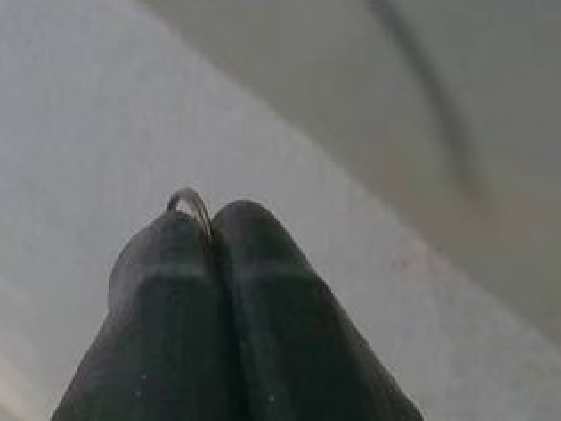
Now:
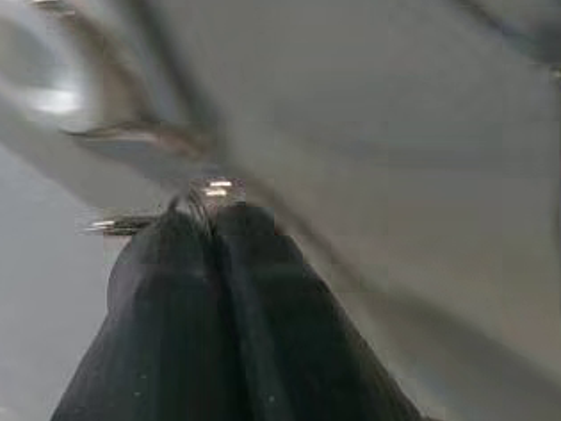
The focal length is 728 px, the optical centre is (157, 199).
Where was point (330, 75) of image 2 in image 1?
out of view
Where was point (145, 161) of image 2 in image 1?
out of view
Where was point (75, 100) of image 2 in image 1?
out of view
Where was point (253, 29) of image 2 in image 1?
out of view
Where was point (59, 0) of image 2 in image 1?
out of view
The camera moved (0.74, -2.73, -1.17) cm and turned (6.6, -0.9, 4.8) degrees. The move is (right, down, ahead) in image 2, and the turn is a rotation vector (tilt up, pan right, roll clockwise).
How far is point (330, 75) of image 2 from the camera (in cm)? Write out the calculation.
Match in image 1: out of view, so can't triangulate
Estimated depth ≈ 8.9 cm
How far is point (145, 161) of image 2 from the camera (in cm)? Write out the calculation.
Match in image 1: out of view, so can't triangulate
Estimated depth ≈ 13.4 cm
